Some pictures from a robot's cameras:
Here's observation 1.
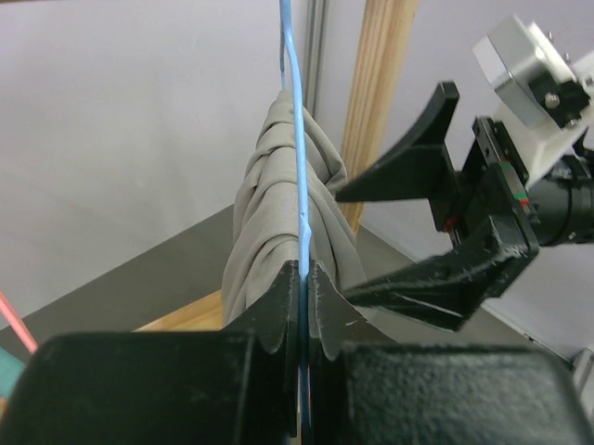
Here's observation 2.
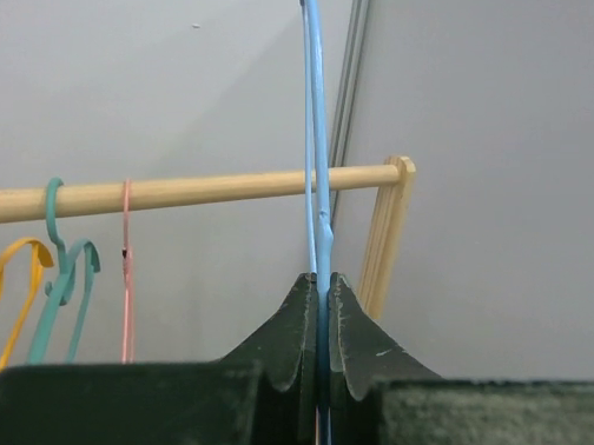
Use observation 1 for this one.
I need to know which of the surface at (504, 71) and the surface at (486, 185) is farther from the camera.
surface at (486, 185)
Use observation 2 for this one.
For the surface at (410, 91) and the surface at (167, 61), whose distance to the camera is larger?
surface at (410, 91)
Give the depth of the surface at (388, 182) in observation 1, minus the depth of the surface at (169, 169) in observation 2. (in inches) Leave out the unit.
-20.2
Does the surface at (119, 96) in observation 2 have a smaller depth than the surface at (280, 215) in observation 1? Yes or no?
no
